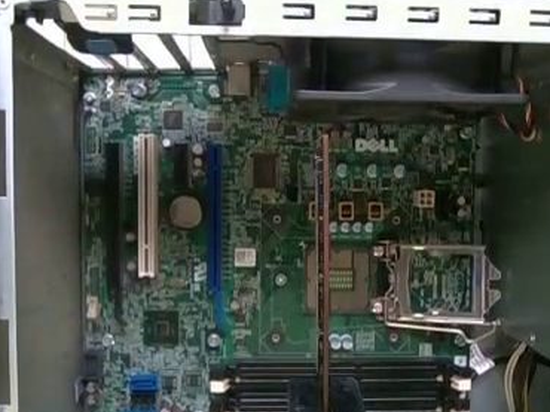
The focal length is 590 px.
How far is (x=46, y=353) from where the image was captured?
31.6 cm

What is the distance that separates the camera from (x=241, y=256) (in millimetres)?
368

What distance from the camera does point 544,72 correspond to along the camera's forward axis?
288 millimetres

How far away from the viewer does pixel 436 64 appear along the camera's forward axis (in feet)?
0.740

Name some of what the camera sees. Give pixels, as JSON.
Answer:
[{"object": "ram", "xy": [326, 266]}]

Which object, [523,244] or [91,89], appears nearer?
[523,244]

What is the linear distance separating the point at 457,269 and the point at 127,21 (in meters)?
0.257

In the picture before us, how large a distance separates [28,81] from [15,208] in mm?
100

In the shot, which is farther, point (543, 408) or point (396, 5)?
point (543, 408)

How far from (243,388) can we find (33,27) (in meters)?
0.237

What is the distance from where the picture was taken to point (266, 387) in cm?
36.6

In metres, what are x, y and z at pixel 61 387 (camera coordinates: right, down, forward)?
(-0.123, 0.105, 0.337)

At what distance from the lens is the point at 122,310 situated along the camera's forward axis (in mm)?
367

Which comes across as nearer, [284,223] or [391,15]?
[391,15]

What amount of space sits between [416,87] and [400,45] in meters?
0.017

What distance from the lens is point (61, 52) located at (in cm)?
31.6

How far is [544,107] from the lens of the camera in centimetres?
29.4

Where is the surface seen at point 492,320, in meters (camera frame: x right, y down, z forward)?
(0.131, 0.069, 0.351)
